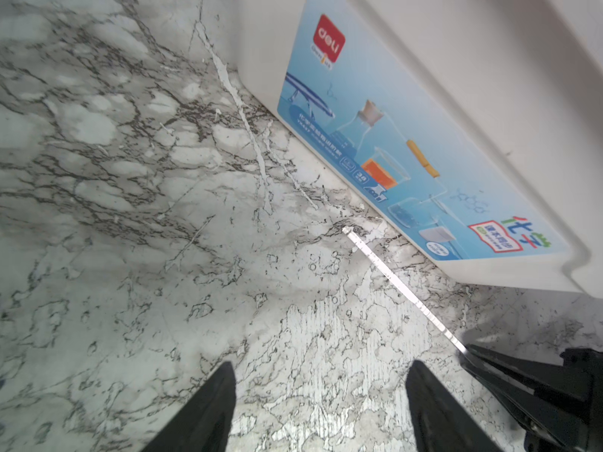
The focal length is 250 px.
Input: Distance from camera to the spot at pixel (501,88): does it exceed 0.04 metres?
[a] Yes
[b] No
Output: a
Input: From where this photo was taken, how far away is the spot at pixel (191,309)?
[a] 0.117 metres
[b] 0.171 metres
Output: b
Input: How much is the distance from the spot at pixel (501,88) to the spot at pixel (465,81)?
Output: 0.013 metres
Input: In three-dimensional space, how far apart are the spot at pixel (121,266) and the spot at pixel (156,154)?
[a] 0.110 metres
[b] 0.073 metres
Output: b
Input: Determine whether the spot at pixel (121,266) is positioned at a distance of less than 0.1 metres from the camera.
[a] No
[b] Yes
Output: a
